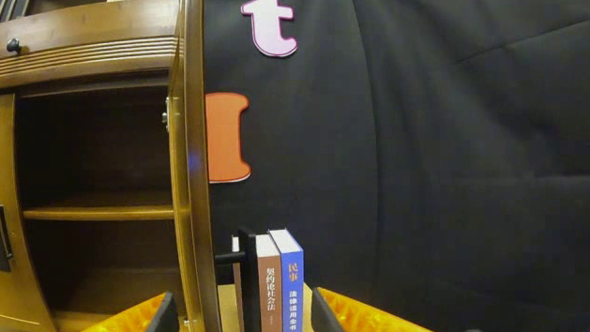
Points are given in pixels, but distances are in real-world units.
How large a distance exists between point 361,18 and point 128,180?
43.63 inches

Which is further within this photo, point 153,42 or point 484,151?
point 484,151

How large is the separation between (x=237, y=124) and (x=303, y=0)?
2.085ft

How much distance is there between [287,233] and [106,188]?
49.7 centimetres

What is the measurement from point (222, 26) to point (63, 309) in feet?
3.489

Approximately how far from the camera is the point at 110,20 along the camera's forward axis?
0.354 m

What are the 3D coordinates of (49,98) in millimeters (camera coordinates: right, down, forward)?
(-427, -135, 387)

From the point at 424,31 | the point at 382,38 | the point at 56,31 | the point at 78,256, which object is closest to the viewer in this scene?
the point at 56,31

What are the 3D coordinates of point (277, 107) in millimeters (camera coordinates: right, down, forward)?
(-55, -218, 971)

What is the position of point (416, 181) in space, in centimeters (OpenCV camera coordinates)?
(39.7, 5.9, 92.2)

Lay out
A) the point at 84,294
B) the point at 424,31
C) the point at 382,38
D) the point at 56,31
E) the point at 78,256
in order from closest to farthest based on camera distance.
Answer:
the point at 56,31 → the point at 84,294 → the point at 78,256 → the point at 424,31 → the point at 382,38

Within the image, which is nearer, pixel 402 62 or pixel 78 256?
pixel 78 256

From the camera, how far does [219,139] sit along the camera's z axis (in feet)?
2.954

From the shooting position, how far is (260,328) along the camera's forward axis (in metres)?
0.511

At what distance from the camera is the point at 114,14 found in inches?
14.01

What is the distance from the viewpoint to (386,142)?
1.032m

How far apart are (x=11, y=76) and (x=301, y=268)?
2.059ft

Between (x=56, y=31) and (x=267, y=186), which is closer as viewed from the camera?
(x=56, y=31)

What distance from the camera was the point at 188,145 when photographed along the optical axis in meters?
0.147

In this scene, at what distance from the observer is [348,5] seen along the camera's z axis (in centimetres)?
106.1

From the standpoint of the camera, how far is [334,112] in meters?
1.025

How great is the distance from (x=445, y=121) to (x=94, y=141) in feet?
3.302

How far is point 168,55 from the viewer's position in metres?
0.383
